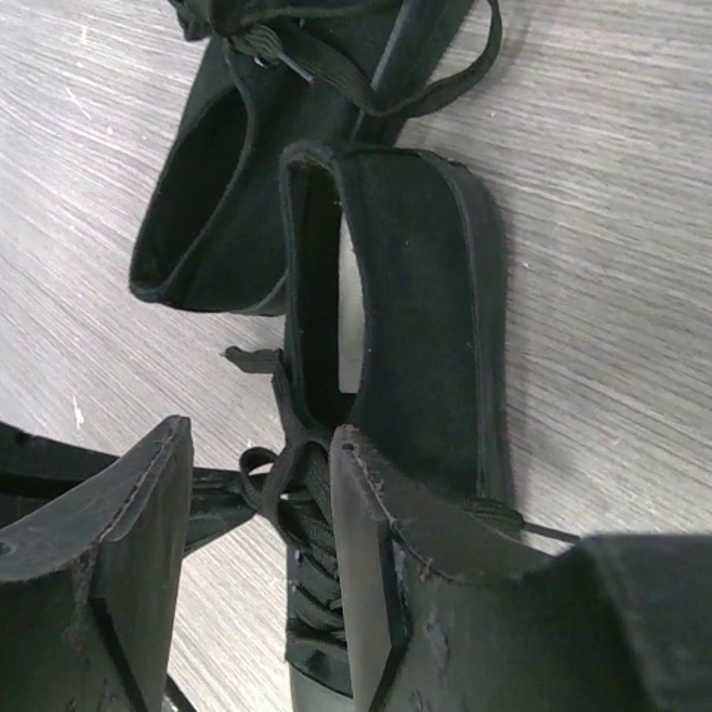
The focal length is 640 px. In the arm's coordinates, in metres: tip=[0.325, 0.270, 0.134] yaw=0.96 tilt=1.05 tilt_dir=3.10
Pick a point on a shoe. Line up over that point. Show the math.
Shoe: pixel (318, 66)
Spot straight below the gripper: (432, 400)
Error right in the picture: about -0.040 m
Error up in the picture: about 0.113 m
Picture right, in the arm's axes = (cos(yaw), sin(yaw)) = (cos(0.96), sin(0.96)) = (0.574, 0.819)
Picture up, in the arm's axes = (-sin(yaw), cos(yaw)) = (-0.819, 0.574)
Move = error right * picture right + error up * picture up = -0.040 * (0.574, 0.819) + 0.113 * (-0.819, 0.574) = (-0.116, 0.032) m
New position = tip + move = (0.325, 0.270) + (-0.116, 0.032) = (0.209, 0.302) m
Length of the move = sqrt((-0.116)^2 + 0.032^2) = 0.120 m
Lined up before the move (within 0.02 m)? 0.120 >= 0.02, so no
